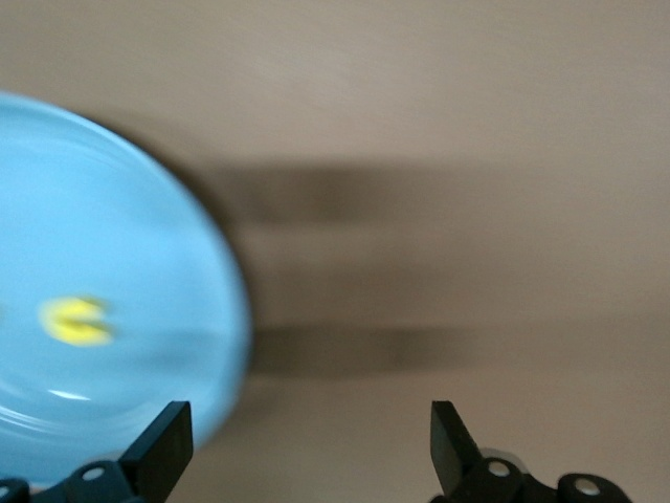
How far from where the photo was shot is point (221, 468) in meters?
0.248

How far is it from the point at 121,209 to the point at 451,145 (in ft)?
0.531

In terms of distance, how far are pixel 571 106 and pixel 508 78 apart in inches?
1.38

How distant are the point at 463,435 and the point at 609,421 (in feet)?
0.626

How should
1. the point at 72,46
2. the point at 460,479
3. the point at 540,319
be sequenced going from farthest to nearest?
the point at 540,319 → the point at 72,46 → the point at 460,479

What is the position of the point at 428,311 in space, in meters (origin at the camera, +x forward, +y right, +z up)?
(0.223, 0.050, -0.031)

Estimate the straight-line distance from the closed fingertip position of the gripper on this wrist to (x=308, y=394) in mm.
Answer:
73

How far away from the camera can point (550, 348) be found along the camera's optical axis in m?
0.234

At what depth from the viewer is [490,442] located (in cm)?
25.1

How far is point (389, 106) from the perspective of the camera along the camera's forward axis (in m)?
0.192

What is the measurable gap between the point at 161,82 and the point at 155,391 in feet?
0.515

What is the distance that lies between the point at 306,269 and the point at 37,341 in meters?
0.146

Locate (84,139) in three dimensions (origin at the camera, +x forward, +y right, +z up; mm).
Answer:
(176, -111, 51)

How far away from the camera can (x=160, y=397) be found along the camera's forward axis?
0.217 m

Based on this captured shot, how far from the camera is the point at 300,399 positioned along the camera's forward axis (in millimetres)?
236

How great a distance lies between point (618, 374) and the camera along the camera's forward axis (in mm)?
241

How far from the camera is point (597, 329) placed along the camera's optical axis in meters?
0.231

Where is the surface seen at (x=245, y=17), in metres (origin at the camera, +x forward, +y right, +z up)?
(0.178, -0.041, 0.106)

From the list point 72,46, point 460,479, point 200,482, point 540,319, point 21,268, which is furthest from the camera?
point 200,482

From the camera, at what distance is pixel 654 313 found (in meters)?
0.230

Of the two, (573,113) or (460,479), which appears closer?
(460,479)

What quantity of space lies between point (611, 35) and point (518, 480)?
0.651 feet

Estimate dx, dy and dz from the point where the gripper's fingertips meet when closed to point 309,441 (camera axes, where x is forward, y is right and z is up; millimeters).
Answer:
(81, -7, -50)

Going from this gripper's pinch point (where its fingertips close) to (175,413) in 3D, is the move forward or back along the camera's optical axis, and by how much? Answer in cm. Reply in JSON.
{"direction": "back", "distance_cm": 2.7}

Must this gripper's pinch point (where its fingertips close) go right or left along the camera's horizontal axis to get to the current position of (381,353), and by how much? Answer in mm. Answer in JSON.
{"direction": "right", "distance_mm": 35}

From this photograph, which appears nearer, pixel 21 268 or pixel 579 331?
pixel 21 268

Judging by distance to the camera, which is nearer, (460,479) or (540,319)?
(460,479)
